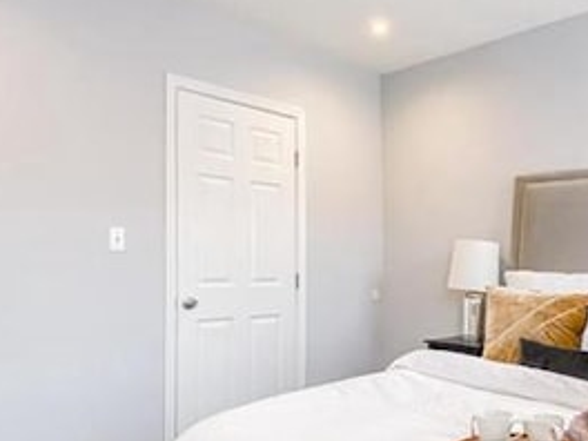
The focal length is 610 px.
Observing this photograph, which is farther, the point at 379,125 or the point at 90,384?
the point at 379,125

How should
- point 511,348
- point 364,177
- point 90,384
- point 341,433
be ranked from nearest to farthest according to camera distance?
point 341,433 < point 511,348 < point 90,384 < point 364,177

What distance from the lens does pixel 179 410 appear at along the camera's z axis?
3.39m

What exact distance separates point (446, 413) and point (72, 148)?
2.19 m

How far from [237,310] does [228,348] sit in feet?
0.73

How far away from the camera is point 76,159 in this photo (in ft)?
10.4

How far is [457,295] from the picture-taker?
383cm

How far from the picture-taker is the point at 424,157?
161 inches

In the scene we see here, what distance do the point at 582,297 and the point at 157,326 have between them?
214 cm

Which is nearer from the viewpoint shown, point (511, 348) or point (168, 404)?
point (511, 348)

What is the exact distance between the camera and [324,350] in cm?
404

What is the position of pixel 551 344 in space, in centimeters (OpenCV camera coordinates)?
(106, 51, 234)

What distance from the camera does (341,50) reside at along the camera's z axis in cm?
409

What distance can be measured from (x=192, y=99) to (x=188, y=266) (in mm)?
904

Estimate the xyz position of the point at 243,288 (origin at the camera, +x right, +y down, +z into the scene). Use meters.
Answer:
(-0.26, 0.41, 3.70)

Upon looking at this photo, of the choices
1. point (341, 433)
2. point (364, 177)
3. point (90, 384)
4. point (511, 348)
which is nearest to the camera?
point (341, 433)

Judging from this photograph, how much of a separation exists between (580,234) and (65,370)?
103 inches

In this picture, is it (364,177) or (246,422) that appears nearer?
(246,422)

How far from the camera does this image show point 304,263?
3.96 metres

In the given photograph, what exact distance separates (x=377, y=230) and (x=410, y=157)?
576 mm

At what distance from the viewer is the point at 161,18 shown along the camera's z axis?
3472mm

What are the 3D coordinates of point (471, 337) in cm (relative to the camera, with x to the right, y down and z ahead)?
(105, 69, 343)

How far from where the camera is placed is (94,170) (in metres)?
3.22
